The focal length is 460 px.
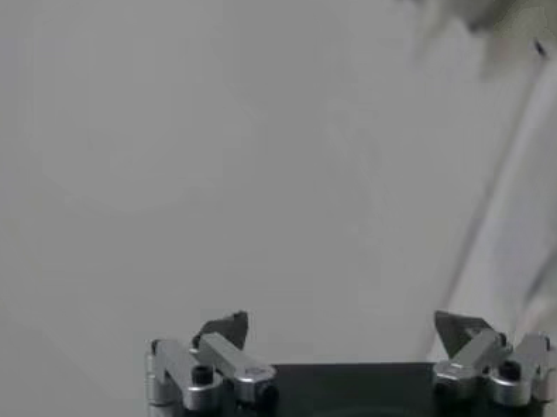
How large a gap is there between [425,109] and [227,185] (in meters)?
0.291

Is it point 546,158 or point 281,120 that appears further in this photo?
point 281,120

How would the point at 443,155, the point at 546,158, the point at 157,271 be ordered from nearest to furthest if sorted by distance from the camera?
the point at 546,158 < the point at 443,155 < the point at 157,271

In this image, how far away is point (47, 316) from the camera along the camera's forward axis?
26.95 inches

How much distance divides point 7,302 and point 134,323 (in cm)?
18.2

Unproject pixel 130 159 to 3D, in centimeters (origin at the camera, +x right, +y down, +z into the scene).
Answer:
(-20.4, -6.7, 66.3)

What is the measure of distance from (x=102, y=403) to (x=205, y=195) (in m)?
0.338

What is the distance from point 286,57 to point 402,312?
388 millimetres

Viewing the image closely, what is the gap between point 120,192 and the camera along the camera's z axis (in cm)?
66.7

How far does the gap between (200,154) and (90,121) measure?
159mm

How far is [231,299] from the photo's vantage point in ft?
2.169

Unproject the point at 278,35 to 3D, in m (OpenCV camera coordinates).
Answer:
(0.001, -0.235, 0.634)

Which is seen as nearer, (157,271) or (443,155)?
(443,155)

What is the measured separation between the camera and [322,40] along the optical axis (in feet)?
2.063

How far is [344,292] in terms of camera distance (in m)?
0.645

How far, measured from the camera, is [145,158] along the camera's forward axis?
661 mm

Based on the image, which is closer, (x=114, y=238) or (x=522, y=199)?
(x=522, y=199)

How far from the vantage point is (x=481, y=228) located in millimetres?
600

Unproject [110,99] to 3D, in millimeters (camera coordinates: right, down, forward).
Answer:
(-230, -151, 661)

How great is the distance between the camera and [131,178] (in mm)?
664

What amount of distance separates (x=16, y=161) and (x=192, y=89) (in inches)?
10.55

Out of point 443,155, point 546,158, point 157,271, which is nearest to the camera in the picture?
point 546,158

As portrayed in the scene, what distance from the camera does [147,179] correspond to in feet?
2.173
